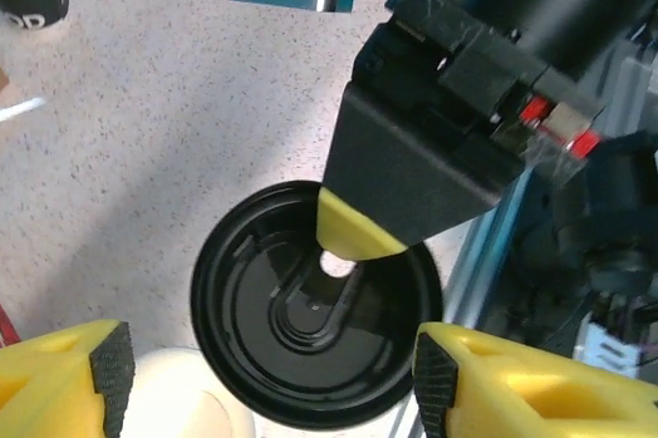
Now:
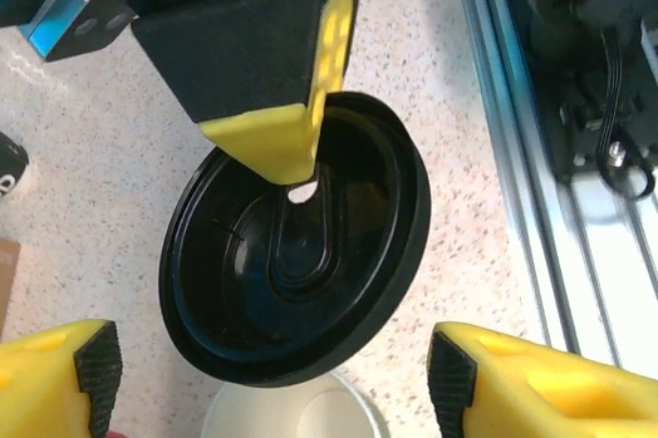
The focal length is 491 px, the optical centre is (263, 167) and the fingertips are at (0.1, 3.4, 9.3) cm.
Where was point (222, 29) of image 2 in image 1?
[408, 164]
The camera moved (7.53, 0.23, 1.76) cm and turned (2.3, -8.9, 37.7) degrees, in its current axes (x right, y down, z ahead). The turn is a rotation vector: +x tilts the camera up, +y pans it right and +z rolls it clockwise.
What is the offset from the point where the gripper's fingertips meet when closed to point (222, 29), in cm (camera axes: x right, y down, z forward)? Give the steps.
Same point in image 1: (408, 164)
Lens distortion: small
Corrected for the turn = (408, 164) rotated by (-2.3, 8.9, -37.7) degrees = (461, 65)
Shift in x = 461 − 222 = 239 px
Pixels from centre = 461 − 263 = 198 px
Depth = (focal length × move right − pixels from centre × move ahead) ÷ shift = (491 × 7.53 − 198 × 1.76) ÷ 239 = (3697.23 − 348.48) ÷ 239 = 3348.75 ÷ 239 = 14.0 cm
Right of the camera = (x − centre x) × depth ÷ focal length = (222 − 263) × 14.0 ÷ 491 = -1.2 cm
Down from the camera = (y − centre y) × depth ÷ focal length = (29 − 167) × 14.0 ÷ 491 = -3.9 cm
Offset = (right, down, depth) − fingertips = (-1.2, -3.9, 14.0) − (0.1, 3.4, 9.3) = (-1.3, -7.3, 4.7) cm
Between the fingers? no
